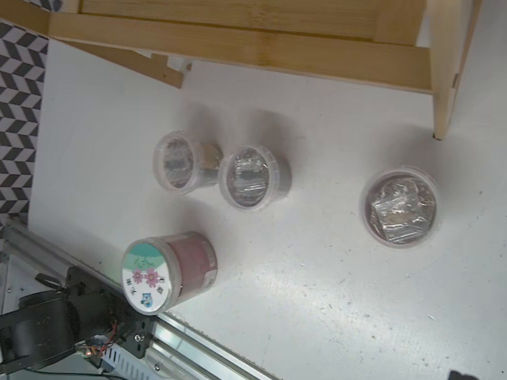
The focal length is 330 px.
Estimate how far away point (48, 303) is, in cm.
41.8
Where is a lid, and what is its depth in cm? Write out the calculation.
Position in the image: (151, 265)
Opposite edges: (151, 238), (151, 314)
Span in pixels = 314 − 238 = 76 px
Real span ≈ 8.1 cm
Depth = focal length × real span / span in pixels = 330 × 8.1 / 76 = 35.2 cm
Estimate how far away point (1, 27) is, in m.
0.544
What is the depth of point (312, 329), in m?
0.386
